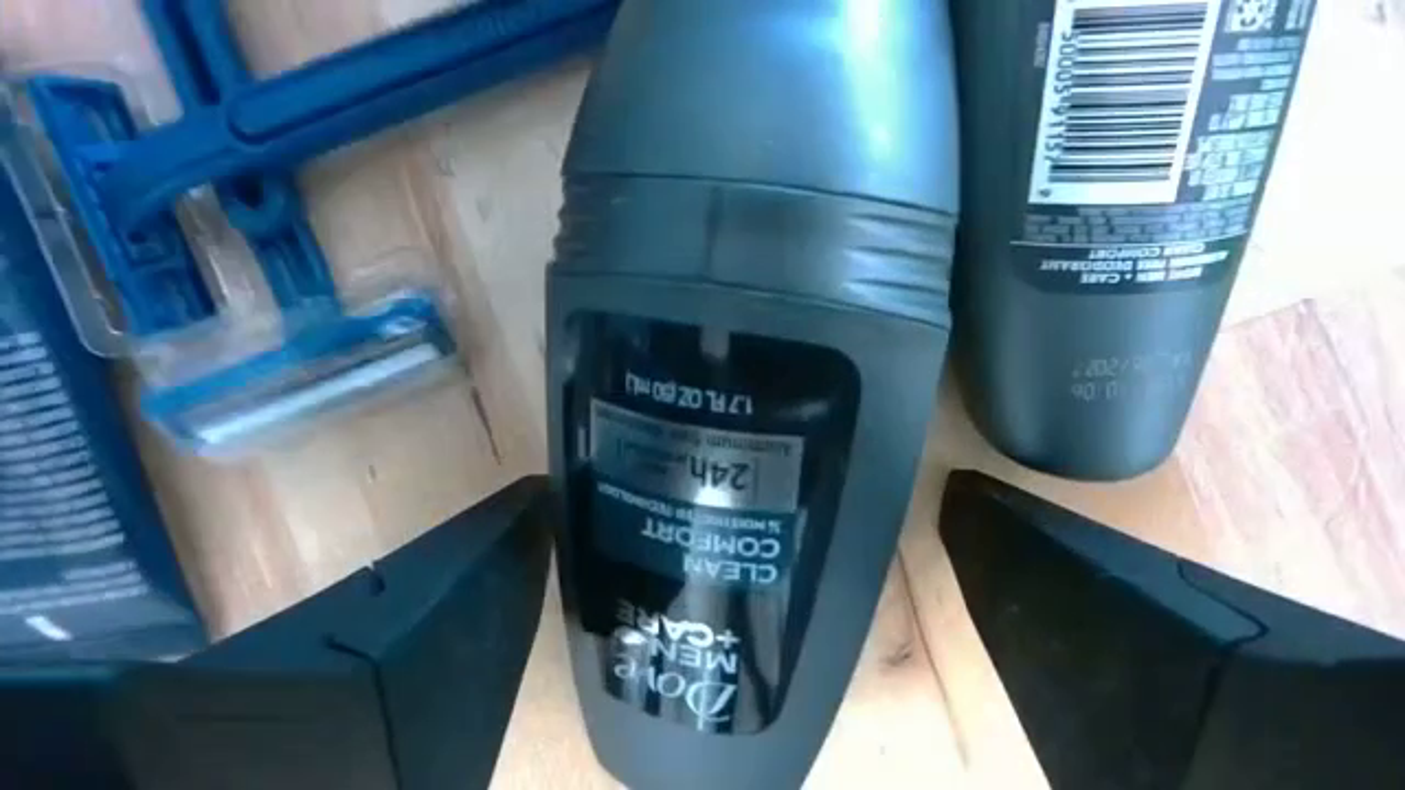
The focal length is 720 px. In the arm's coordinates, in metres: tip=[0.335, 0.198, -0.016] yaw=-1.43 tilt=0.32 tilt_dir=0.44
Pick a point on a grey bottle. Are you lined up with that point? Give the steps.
Grey bottle: at (749, 319)
Going straight down, the gripper lands at: (766, 513)
Error right in the picture ≈ -0.002 m
Error up in the picture ≈ 0.028 m
Picture right, in the arm's axes = (cos(yaw), sin(yaw)) = (cos(-1.43), sin(-1.43)) = (0.140, -0.990)
Picture up, in the arm's axes = (-sin(yaw), cos(yaw)) = (0.990, 0.140)
Move = error right × picture right + error up × picture up = -0.002 × (0.140, -0.990) + 0.028 × (0.990, 0.140) = (0.027, 0.006) m
New position = tip + move = (0.335, 0.198) + (0.027, 0.006) = (0.362, 0.204) m
Distance to move = √(0.027² + 0.006²) = 0.028 m
Lined up (within 0.02 m)? 0.028 ≥ 0.02, so no
